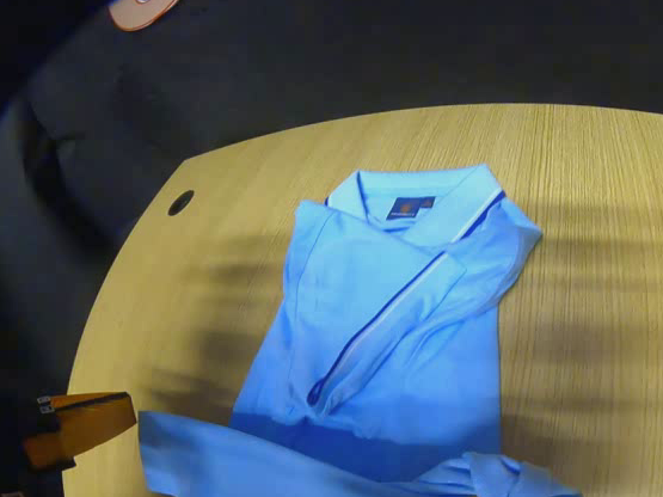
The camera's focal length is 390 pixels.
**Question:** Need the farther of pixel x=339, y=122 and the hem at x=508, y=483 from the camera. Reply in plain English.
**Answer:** Comparing pixel x=339, y=122 with the hem at x=508, y=483, the object at greater depth is pixel x=339, y=122.

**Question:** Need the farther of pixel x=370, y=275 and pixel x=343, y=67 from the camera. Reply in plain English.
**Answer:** Comparing pixel x=370, y=275 with pixel x=343, y=67, the object at greater depth is pixel x=343, y=67.

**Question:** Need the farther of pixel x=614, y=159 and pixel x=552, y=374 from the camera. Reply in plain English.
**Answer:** Comparing pixel x=614, y=159 with pixel x=552, y=374, the object at greater depth is pixel x=614, y=159.

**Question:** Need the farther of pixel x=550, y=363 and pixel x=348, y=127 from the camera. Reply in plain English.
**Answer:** Comparing pixel x=550, y=363 with pixel x=348, y=127, the object at greater depth is pixel x=348, y=127.

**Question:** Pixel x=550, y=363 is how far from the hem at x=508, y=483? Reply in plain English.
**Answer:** A string stretched from the hem at x=508, y=483 to pixel x=550, y=363 would measure 5.1 inches.

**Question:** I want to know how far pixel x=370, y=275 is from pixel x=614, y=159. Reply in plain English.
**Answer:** Measured in 3D, the distance from pixel x=370, y=275 to pixel x=614, y=159 is 10.6 inches.

